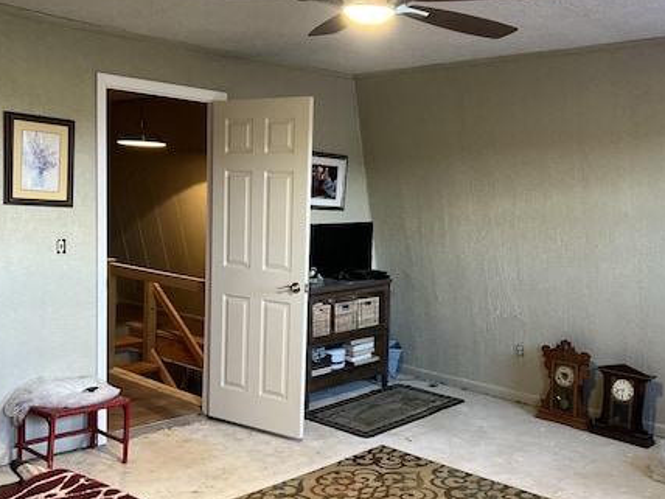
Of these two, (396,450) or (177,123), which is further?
(177,123)

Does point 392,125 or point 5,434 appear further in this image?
point 392,125

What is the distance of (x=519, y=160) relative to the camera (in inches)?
205

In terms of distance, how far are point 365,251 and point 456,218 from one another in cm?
86

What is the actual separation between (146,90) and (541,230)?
9.22ft

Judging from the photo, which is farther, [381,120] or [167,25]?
[381,120]

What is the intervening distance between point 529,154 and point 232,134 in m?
2.06

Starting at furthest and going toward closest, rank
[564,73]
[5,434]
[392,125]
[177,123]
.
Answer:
[177,123] > [392,125] > [564,73] > [5,434]

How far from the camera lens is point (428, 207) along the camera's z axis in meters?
5.83

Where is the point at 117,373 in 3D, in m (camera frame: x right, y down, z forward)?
(-1.74, 1.01, 5.97)

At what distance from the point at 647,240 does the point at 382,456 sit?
2165mm

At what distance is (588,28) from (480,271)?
2086 mm

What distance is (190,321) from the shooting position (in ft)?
23.5

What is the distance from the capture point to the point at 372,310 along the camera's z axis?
567 cm

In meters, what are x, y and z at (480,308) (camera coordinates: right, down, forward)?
(1.14, 0.46, 5.62)

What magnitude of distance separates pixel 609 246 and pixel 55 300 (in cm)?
349

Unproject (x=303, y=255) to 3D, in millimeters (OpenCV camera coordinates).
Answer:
(-173, 39, 4453)

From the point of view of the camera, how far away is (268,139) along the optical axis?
15.0 ft

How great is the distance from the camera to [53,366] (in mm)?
4221

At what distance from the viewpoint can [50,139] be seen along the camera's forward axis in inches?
162

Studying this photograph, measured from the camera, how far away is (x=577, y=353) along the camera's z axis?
4987 mm

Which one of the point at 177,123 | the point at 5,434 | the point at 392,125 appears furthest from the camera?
the point at 177,123

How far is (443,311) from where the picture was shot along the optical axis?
19.2 ft
